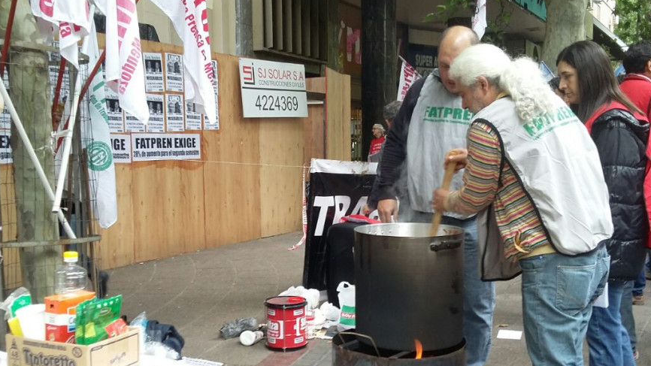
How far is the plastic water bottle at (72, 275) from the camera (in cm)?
264.3
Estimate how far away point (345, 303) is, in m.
5.113
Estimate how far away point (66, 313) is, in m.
2.260
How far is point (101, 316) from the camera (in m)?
2.262
